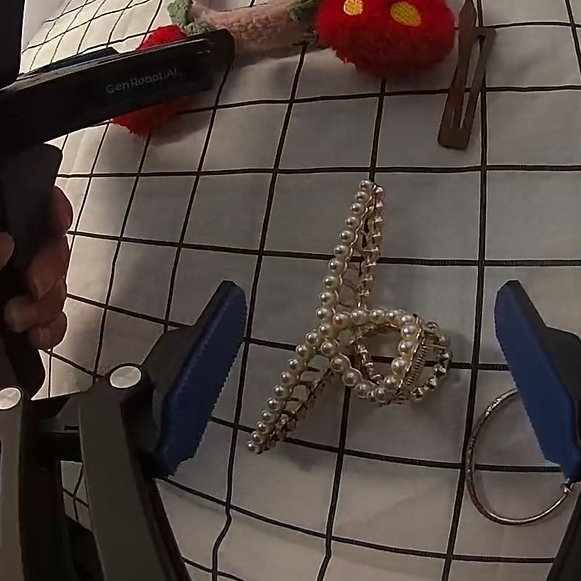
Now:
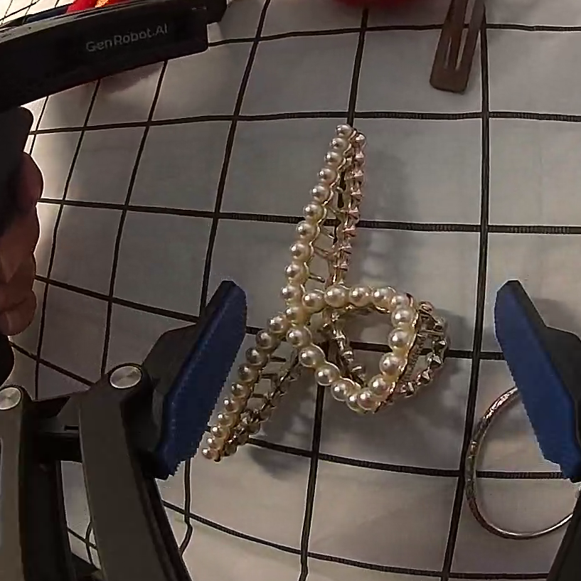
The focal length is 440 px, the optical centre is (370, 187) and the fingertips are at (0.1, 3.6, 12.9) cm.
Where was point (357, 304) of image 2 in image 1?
[376, 322]
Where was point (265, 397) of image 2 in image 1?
[301, 400]
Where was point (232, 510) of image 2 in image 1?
[267, 500]
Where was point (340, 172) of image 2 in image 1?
[364, 219]
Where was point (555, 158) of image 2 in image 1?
[542, 203]
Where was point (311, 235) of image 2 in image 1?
[340, 269]
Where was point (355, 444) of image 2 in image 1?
[374, 441]
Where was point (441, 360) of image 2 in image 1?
[445, 370]
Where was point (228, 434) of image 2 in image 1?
[270, 430]
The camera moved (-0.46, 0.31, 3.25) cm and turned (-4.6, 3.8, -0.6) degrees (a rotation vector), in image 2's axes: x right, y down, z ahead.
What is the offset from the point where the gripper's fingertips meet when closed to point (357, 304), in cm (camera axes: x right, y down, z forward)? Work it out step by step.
In image 1: (376, 322)
Lens distortion: too large to triangulate
Depth ≈ 11.0 cm
Right of the camera = (x - centre x) * depth / focal length = (357 - 370) * 11.0 / 440 = -0.3 cm
Down from the camera = (y - centre y) * depth / focal length = (304 - 187) * 11.0 / 440 = 2.9 cm
From the fingertips = (right, down, depth) - fingertips = (-0.3, 2.9, 11.0) - (0.1, 3.6, 12.9) = (-0.4, -0.7, -1.9) cm
Is that point where the fingertips would close? maybe
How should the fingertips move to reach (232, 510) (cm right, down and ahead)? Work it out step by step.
In image 1: (267, 500)
Lens distortion: too large to triangulate
Depth ≈ 11.9 cm
Right of the camera ≈ -4.9 cm
Down from the camera ≈ 11.5 cm
From the fingertips = (right, down, depth) - fingertips = (-4.9, 11.5, 11.9) - (0.1, 3.6, 12.9) = (-5.0, 7.9, -1.0) cm
Is that point where the fingertips would close? no
